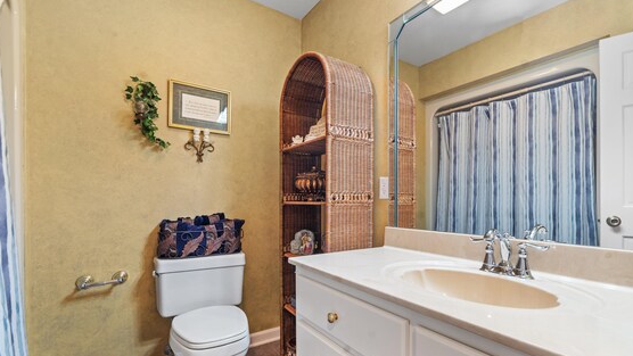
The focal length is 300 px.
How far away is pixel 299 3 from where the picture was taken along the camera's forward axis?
222cm

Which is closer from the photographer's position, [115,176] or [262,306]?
[115,176]

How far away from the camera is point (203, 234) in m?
1.79

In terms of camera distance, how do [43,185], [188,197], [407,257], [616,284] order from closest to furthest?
[616,284] → [407,257] → [43,185] → [188,197]

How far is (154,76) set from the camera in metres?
1.85

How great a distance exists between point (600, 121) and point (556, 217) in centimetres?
32

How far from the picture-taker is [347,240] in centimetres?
158

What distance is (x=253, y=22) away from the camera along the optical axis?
2.20 meters

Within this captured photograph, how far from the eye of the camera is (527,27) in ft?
3.41

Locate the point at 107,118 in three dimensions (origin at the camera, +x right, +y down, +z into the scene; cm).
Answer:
(-116, -33, 172)

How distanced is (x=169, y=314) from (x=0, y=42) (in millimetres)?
1451

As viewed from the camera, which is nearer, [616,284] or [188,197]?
[616,284]

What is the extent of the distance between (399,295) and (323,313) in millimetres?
392

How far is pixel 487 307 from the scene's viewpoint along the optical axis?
67cm

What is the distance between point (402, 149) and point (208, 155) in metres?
1.24

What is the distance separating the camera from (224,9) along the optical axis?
2088 millimetres

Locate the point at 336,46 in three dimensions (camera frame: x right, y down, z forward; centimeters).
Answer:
(14, -90, 203)

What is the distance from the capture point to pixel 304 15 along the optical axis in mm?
2370

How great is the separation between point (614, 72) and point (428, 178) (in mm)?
716

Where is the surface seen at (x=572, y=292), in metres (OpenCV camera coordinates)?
(0.68, 0.31, 0.76)

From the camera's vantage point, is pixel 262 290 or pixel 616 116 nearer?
pixel 616 116

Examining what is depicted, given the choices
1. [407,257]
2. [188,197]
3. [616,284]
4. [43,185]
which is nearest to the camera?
[616,284]

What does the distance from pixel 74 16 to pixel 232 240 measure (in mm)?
1482
